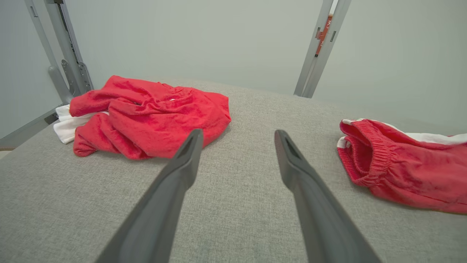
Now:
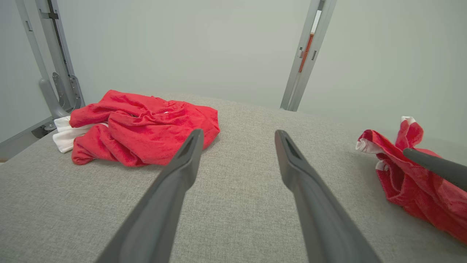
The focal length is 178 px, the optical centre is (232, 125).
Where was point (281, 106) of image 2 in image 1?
[295, 92]
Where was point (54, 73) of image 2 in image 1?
[63, 61]
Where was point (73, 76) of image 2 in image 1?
[81, 63]
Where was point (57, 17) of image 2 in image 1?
[61, 2]
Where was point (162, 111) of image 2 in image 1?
[168, 98]
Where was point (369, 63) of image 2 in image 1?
[396, 44]
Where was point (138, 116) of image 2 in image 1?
[141, 104]
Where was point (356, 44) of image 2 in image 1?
[382, 22]
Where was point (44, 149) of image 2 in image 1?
[46, 139]
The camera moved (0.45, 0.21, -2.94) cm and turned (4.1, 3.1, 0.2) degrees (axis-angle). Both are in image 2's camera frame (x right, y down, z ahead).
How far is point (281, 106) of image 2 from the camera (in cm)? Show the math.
Match in image 1: (295, 92)
Lens distortion: small
With the camera's turn undone = (295, 92) rotated by (-4.1, -3.1, -0.2) degrees = (284, 105)
Parallax in x = 284 - 281 = 3 px, too small to triangulate
Estimated depth ≈ 80.2 cm
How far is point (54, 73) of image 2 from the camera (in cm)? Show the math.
Match in image 1: (63, 61)
Lens distortion: too large to triangulate
Estimated depth ≈ 77.1 cm
